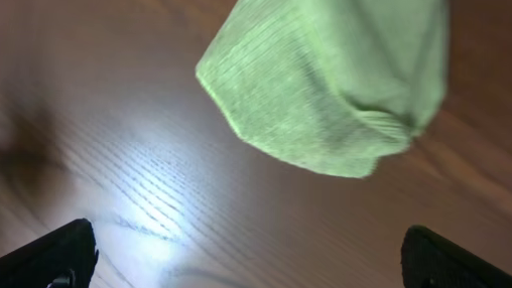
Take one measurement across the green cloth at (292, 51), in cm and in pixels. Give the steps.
Real size ≈ 19.9 cm
Endpoints: (210, 43), (445, 67)
Apparent size = √((445 - 210)² + (67 - 43)²) = 236 px
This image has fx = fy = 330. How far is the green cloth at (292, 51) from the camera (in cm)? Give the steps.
Distance from the camera = focal length × real size / apparent size = 330 × 19.9 / 236 = 27.8 cm
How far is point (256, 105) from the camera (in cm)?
29.1
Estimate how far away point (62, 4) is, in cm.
31.4
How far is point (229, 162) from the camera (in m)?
0.301
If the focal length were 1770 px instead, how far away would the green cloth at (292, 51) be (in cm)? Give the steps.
Distance from the camera = focal length × real size / apparent size = 1770 × 19.9 / 236 = 149.2 cm
